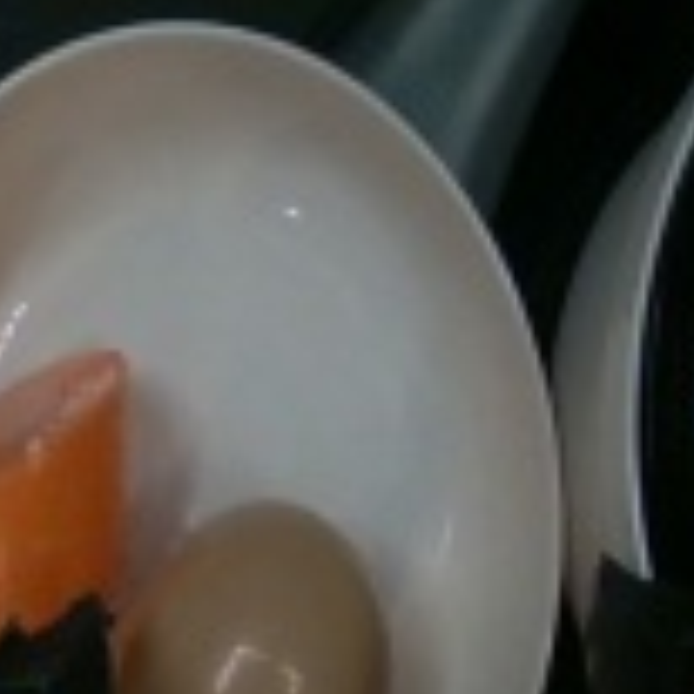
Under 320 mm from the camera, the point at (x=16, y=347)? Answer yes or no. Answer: yes
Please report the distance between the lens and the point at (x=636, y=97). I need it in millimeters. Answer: about 207 mm
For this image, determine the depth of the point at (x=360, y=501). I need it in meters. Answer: about 0.175 m
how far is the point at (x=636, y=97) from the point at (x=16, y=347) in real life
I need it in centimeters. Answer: about 11.9 cm
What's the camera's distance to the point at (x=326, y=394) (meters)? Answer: about 0.176 m
